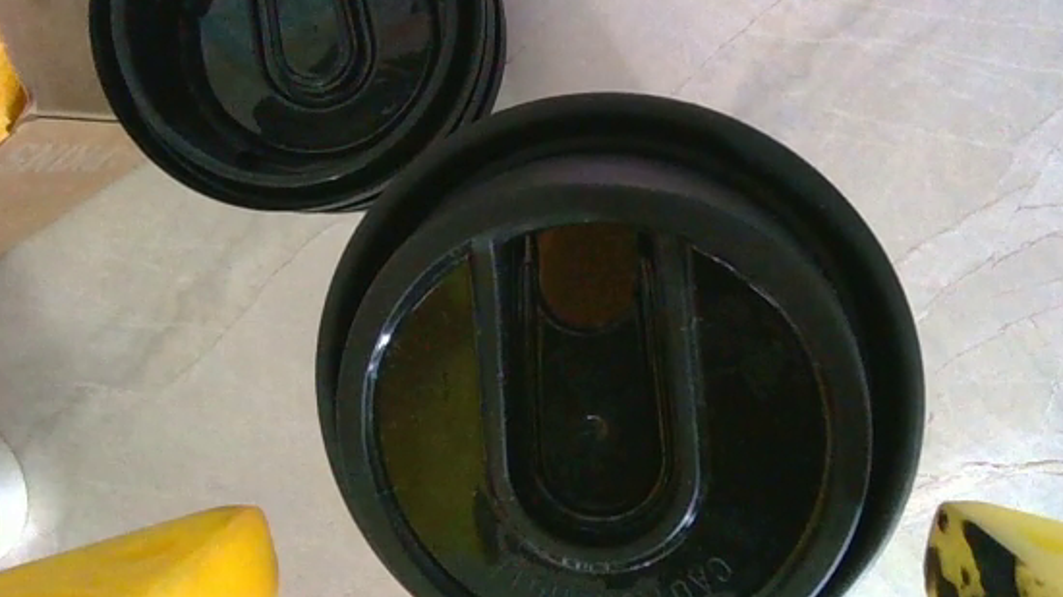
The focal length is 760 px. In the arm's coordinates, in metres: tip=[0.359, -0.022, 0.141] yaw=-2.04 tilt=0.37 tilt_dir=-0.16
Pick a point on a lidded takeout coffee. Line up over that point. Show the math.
Lidded takeout coffee: pixel (615, 393)
Spot straight below the gripper: (606, 513)
Offset right in the image ≈ 0.002 m
Offset up in the image ≈ 0.017 m
Image right, in the arm's axes = (cos(yaw), sin(yaw)) = (cos(-2.04), sin(-2.04)) = (-0.452, -0.892)
Image up, in the arm's axes = (-sin(yaw), cos(yaw)) = (0.892, -0.452)
Move = offset right · image right + offset up · image up = 0.002 · (-0.452, -0.892) + 0.017 · (0.892, -0.452) = (0.014, -0.009) m
Goal = tip + move = (0.359, -0.022) + (0.014, -0.009) = (0.373, -0.031) m
Distance to move = √(0.014² + (-0.009)²) = 0.017 m
Lined up before moving (within 0.02 m)? 0.017 < 0.02, so yes
